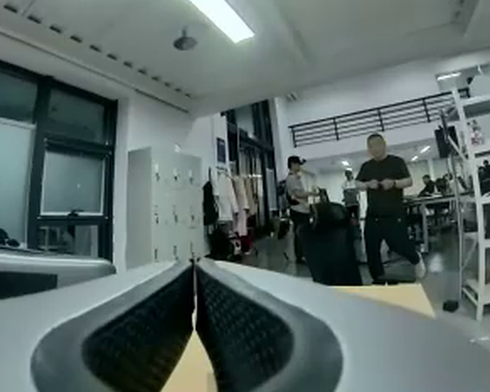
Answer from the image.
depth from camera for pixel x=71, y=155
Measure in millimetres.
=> 2310 millimetres.
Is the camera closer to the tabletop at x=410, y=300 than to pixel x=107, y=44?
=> yes
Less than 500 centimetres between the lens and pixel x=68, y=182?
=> yes
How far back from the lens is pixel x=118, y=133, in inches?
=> Looks like 106.2 inches.
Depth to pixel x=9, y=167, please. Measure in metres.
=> It's 1.740 metres away.
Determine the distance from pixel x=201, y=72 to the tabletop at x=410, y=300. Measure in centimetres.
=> The distance is about 299.1 centimetres.
